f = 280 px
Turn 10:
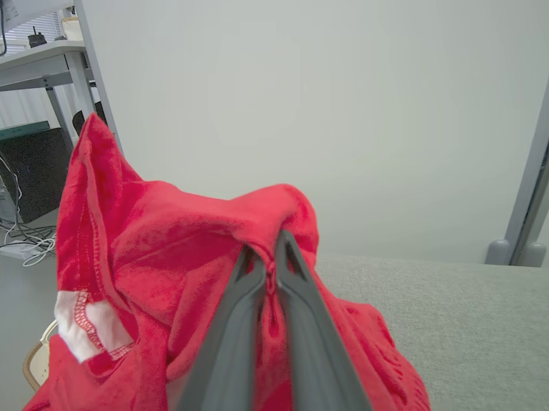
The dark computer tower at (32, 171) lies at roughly 143.8 centimetres from the camera.
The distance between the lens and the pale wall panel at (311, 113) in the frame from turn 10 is 63.4 centimetres.
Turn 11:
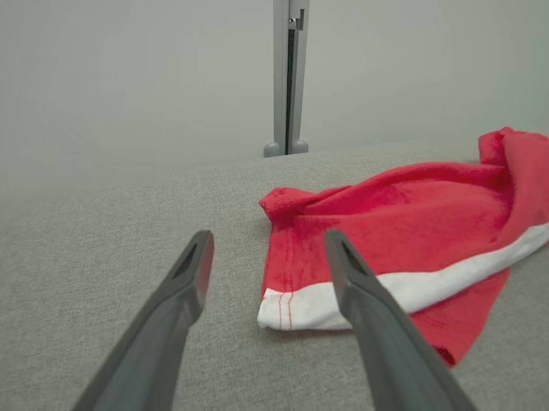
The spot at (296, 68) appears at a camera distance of 60.7 centimetres.
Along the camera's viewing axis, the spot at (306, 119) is 67.7 centimetres out.
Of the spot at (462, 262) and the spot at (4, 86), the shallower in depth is the spot at (462, 262).
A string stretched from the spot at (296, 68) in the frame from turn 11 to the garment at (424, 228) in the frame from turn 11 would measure 53.1 centimetres.
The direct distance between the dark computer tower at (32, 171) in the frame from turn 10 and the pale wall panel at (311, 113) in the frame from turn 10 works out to 156.4 centimetres.
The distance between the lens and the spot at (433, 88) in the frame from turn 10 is 54.9 centimetres.
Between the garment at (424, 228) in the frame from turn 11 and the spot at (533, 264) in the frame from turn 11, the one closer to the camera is the garment at (424, 228) in the frame from turn 11.
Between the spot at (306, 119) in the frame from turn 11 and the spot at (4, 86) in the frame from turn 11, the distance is 59.2 centimetres.
